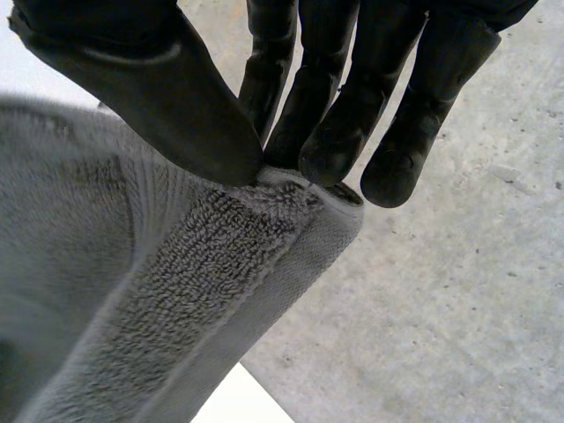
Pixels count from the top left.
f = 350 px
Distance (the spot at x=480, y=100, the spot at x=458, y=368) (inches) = 17
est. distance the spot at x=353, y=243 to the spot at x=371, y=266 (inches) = 2
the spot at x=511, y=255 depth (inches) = 21
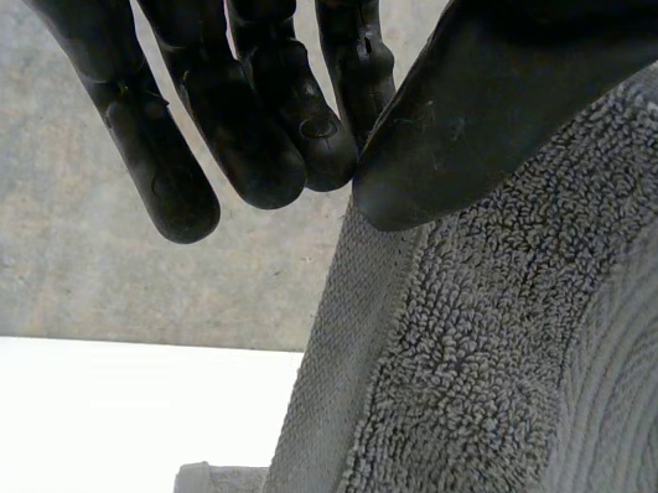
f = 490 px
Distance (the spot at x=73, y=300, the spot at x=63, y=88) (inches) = 9
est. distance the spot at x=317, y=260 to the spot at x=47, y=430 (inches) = 14
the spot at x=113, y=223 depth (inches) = 22
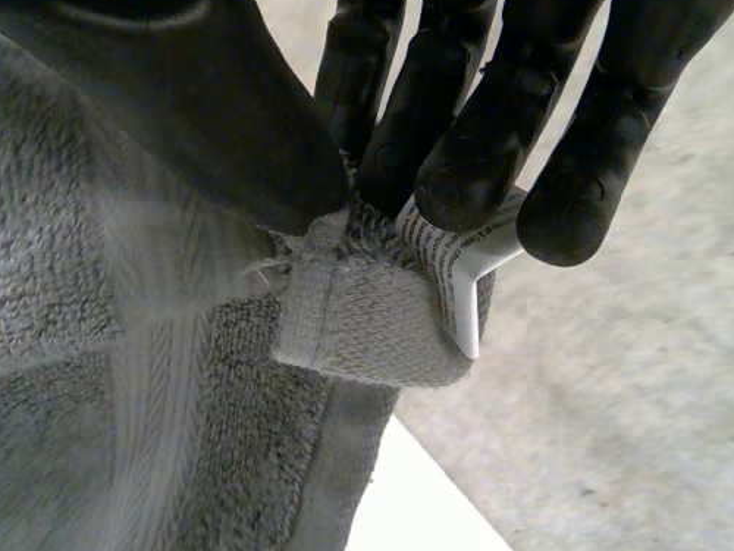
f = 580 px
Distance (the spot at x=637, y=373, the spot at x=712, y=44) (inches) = 12
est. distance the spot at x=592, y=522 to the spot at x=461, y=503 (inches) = 5
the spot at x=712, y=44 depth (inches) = 19
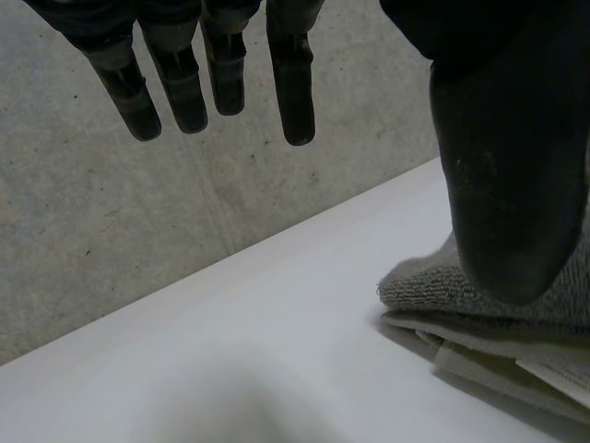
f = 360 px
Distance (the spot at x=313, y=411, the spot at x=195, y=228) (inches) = 17
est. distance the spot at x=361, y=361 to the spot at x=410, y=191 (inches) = 18
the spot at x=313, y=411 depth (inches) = 10
